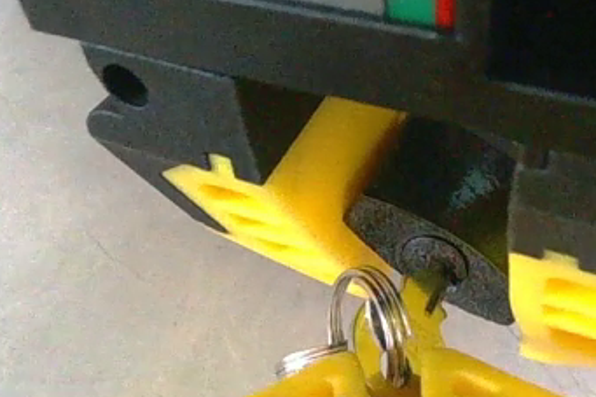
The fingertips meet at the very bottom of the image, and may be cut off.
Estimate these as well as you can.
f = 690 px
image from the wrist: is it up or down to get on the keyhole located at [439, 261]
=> Shift up, then it points at the keyhole located at [439, 261].
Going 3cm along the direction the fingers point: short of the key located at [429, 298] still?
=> nope
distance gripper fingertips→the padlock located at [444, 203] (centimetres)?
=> roughly 2.6cm
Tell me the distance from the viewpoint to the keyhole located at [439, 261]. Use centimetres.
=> Roughly 9.8cm from the viewpoint.
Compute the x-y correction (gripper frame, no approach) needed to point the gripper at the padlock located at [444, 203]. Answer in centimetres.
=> The in-plane displacement from the gripper axis to the padlock located at [444, 203] amounts to 0.7cm right and 2.1cm up.
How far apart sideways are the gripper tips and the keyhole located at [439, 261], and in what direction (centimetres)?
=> Probably 0.6cm right.
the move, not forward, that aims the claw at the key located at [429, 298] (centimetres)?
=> You'd go 0.5cm right and 0.6cm up.
